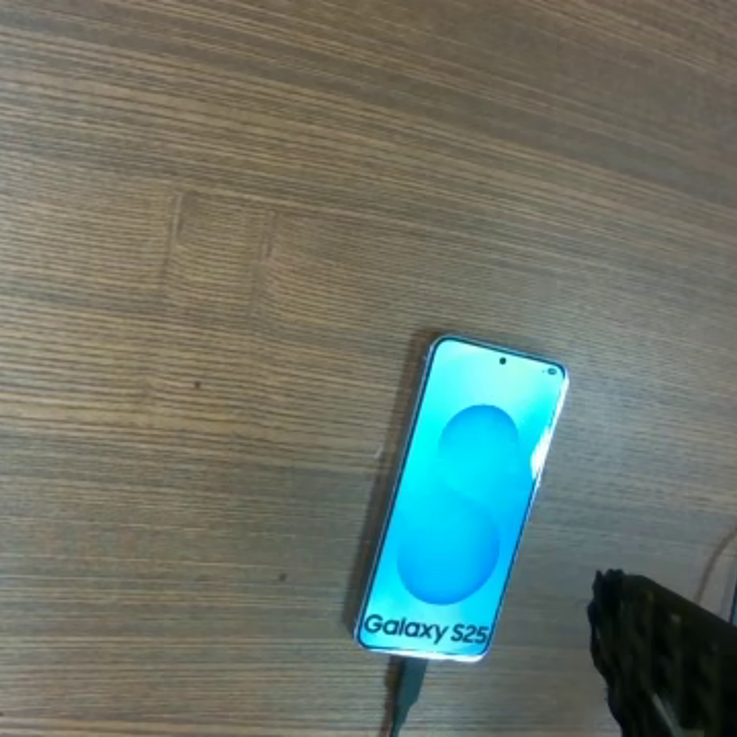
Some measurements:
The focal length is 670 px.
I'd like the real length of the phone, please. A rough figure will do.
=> 6 inches
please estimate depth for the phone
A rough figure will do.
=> 12 inches
